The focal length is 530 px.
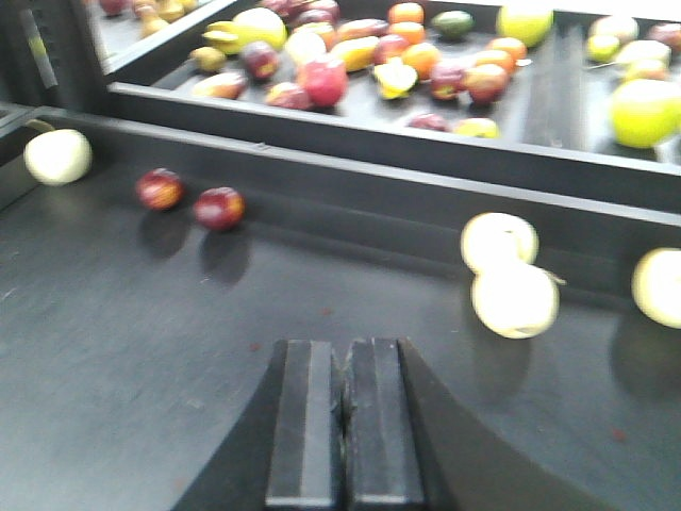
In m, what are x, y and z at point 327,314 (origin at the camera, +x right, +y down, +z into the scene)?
(-0.015, 0.093, 0.625)

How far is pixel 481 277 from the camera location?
0.597 metres

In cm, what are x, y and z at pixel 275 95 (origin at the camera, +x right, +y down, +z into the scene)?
(-11.6, -25.2, 93.7)

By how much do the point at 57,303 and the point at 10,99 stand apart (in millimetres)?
495

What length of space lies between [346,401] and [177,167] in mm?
811

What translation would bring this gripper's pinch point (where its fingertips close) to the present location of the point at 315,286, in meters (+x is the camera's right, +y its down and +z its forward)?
(-0.031, 0.034, 0.541)

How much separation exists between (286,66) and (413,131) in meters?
0.501

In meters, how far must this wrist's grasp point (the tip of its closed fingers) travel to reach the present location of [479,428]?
0.037

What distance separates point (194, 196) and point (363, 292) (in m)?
0.333

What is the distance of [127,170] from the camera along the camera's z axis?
881mm

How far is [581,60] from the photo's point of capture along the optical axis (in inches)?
43.74

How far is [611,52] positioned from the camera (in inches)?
46.05

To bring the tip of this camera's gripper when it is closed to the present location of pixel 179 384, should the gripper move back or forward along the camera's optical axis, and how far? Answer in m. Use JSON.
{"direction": "forward", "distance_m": 0.428}

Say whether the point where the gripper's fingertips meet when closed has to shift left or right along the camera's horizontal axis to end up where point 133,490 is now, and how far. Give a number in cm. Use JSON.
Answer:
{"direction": "left", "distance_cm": 18.1}

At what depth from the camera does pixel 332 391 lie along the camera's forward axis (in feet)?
0.329

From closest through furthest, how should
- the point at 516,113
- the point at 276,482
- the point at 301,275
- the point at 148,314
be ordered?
1. the point at 276,482
2. the point at 148,314
3. the point at 301,275
4. the point at 516,113

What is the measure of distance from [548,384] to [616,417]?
0.216ft

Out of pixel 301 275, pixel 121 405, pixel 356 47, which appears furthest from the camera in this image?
pixel 356 47

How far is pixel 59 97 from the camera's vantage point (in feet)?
2.986

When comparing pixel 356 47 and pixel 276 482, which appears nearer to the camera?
pixel 276 482

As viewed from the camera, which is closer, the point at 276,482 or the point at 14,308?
the point at 276,482

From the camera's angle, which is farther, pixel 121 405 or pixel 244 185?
pixel 244 185

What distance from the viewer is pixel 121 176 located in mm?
867

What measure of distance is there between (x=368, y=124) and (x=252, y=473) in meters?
0.797

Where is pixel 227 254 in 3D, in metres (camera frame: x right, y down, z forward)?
(-0.153, 0.025, 0.712)

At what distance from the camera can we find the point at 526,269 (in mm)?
567

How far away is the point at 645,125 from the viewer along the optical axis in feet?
2.774
